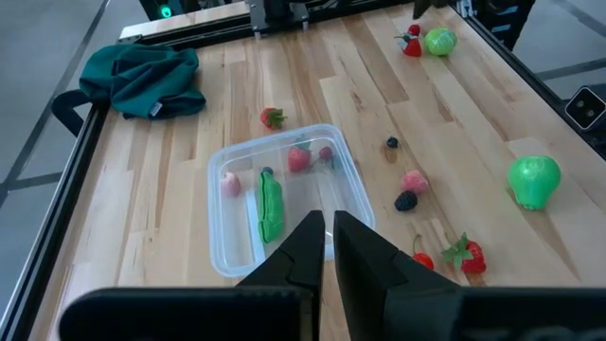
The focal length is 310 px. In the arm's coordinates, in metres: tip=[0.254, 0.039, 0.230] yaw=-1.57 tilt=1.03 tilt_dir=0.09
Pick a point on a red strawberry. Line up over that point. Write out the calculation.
Red strawberry: pixel (298, 158)
Spot straight below the gripper: below the picture
Error right in the picture ≈ -0.056 m
Error up in the picture ≈ 0.238 m
Picture right, in the arm's axes = (cos(yaw), sin(yaw)) = (cos(-1.57), sin(-1.57)) = (0.001, -1.000)
Picture up, in the arm's axes = (-sin(yaw), cos(yaw)) = (1.000, 0.001)
Move = error right · picture right + error up · picture up = -0.056 · (0.001, -1.000) + 0.238 · (1.000, 0.001) = (0.238, 0.056) m
Target = tip + move = (0.254, 0.039) + (0.238, 0.056) = (0.492, 0.095) m
Length of the move = √(0.238² + 0.056²) = 0.244 m
Already lined up (within 0.02 m)? 0.244 ≥ 0.02, so no
